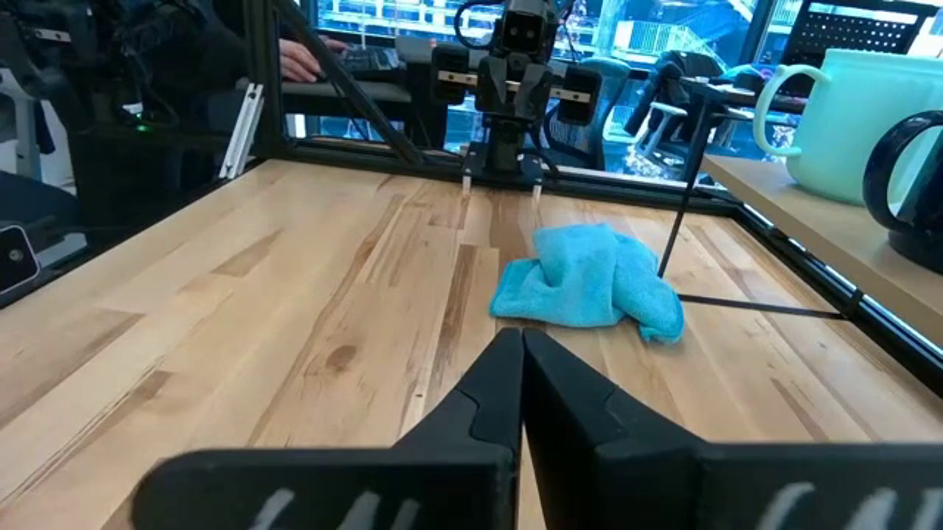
For the blue-teal cloth near (591,281), the width is 16 cm.
Between the blue-teal cloth near (591,281) and the turquoise mug near (875,87), the one lying at greater depth is the blue-teal cloth.
